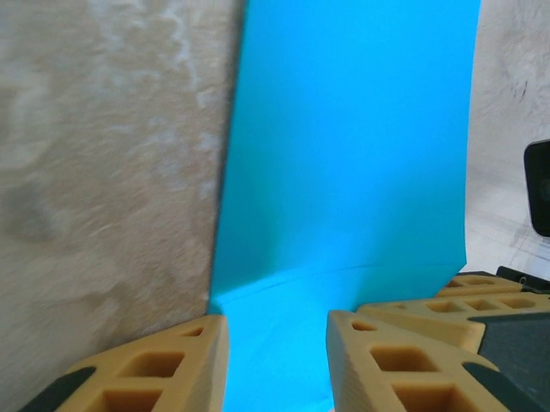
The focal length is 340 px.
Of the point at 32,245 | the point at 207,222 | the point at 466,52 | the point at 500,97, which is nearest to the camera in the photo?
the point at 32,245

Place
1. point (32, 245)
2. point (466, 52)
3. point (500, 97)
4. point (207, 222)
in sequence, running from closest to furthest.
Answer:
point (32, 245) → point (207, 222) → point (466, 52) → point (500, 97)

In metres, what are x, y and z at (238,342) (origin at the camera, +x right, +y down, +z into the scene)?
(-0.010, 0.041, 0.100)

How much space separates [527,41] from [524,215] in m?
0.226

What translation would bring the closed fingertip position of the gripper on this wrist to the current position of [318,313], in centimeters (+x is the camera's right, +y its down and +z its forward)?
(1.5, 0.4, 2.3)

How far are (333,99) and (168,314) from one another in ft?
0.228

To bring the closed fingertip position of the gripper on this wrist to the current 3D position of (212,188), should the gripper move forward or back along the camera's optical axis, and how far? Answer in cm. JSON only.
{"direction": "back", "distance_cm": 1.7}

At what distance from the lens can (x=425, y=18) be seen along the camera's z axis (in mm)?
98

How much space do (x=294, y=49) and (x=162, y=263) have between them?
57 mm

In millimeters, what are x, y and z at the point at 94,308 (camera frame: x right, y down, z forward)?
(-36, 21, 67)

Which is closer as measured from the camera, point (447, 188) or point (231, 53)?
point (231, 53)

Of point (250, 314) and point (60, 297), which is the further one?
point (250, 314)

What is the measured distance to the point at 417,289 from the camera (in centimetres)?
12.5

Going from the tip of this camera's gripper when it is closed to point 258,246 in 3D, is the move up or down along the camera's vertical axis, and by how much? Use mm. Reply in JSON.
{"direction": "up", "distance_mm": 23}

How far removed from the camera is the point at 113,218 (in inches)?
2.51

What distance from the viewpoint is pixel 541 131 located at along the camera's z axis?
0.878ft

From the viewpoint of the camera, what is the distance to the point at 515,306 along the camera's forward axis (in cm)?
11.3

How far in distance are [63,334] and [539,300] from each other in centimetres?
13.9

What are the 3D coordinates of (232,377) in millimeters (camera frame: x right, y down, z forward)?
(-12, 54, 103)

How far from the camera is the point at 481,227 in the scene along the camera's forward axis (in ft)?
0.803

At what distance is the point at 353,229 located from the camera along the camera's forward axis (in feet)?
0.359

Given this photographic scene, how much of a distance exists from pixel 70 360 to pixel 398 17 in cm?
11.7

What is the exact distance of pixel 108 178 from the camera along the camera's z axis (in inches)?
2.39

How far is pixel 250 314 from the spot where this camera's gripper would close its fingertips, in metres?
0.009

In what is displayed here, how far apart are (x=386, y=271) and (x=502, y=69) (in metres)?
0.129

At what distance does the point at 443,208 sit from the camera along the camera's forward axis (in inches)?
4.80

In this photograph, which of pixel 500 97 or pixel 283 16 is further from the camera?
pixel 500 97
